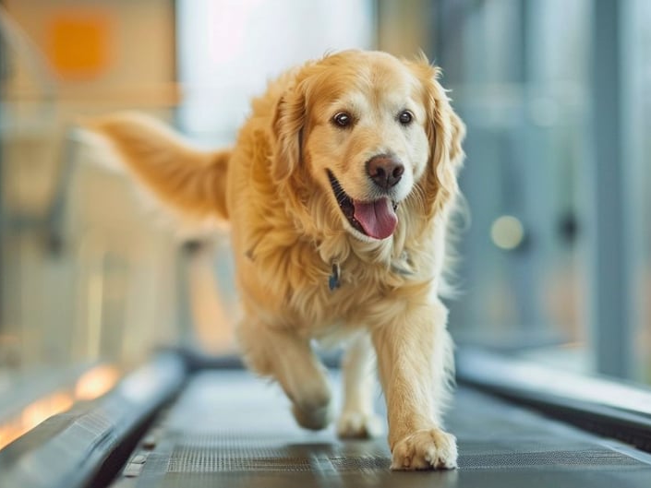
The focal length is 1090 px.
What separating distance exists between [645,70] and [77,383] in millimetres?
2984

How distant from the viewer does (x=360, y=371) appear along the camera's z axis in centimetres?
316

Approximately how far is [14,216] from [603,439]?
271cm

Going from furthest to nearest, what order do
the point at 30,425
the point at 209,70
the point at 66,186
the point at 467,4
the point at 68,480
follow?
1. the point at 209,70
2. the point at 467,4
3. the point at 66,186
4. the point at 30,425
5. the point at 68,480

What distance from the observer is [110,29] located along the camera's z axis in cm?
822

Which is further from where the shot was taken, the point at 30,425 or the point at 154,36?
the point at 154,36

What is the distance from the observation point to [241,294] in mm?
2898

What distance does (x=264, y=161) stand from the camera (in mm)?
2672

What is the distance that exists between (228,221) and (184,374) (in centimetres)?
224

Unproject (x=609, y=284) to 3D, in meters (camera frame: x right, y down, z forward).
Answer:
(1.24, 0.18, 4.70)

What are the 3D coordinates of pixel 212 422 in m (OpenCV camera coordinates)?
(-0.36, 0.56, 3.46)

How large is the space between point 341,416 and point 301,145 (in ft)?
2.88

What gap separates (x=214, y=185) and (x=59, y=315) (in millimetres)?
2271

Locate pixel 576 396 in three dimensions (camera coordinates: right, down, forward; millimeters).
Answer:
(751, 456, 3221)

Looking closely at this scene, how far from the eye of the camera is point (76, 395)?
3998 mm

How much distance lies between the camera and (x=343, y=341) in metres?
2.89

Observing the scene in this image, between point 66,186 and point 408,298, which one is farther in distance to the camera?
point 66,186

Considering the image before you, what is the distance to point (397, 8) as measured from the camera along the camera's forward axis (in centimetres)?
779

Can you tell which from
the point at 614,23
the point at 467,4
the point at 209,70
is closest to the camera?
the point at 614,23

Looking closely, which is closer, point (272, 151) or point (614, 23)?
point (272, 151)

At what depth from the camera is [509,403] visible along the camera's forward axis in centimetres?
395

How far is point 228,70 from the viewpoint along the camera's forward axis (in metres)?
7.85

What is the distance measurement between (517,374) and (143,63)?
4767 mm
